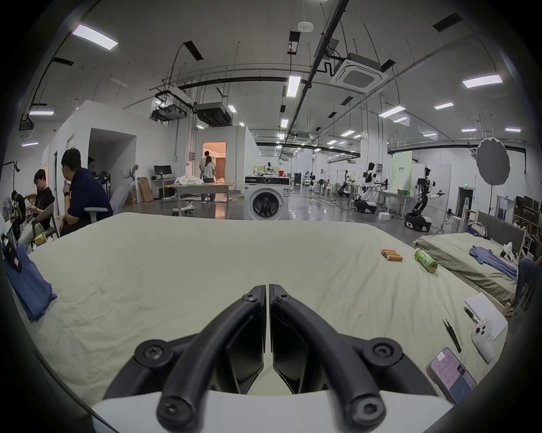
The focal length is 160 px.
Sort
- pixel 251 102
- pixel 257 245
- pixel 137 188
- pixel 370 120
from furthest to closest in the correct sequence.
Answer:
pixel 251 102, pixel 370 120, pixel 137 188, pixel 257 245

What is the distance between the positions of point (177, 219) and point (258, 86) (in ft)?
25.209

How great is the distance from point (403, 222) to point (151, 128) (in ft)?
28.502

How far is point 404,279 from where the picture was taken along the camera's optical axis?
0.384m

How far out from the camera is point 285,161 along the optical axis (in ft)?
24.947

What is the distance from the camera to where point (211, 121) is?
5.378 meters

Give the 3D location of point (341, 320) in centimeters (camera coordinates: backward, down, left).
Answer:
(-27.4, 22.1, -15.0)

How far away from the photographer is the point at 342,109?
7.054 metres

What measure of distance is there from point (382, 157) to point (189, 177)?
7.214 m

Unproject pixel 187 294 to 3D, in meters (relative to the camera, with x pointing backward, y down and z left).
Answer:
(-0.333, 0.191, 0.206)

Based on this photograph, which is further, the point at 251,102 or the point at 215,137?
the point at 251,102

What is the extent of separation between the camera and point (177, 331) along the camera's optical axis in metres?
0.225

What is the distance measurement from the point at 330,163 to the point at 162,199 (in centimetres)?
774.1

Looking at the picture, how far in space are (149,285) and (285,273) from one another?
0.395 metres

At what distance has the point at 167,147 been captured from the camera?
5.329 m

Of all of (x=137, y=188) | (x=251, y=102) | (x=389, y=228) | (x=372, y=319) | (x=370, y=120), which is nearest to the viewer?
(x=372, y=319)

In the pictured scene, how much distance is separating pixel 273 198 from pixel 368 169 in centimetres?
371.5

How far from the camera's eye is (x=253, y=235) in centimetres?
75.7

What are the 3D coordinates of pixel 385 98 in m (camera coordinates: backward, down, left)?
(-4.753, -5.464, -5.279)

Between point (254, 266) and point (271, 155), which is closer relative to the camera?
point (254, 266)

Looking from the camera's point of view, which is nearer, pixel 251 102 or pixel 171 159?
pixel 171 159

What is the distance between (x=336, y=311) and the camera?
0.301 m

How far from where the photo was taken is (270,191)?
6.672ft
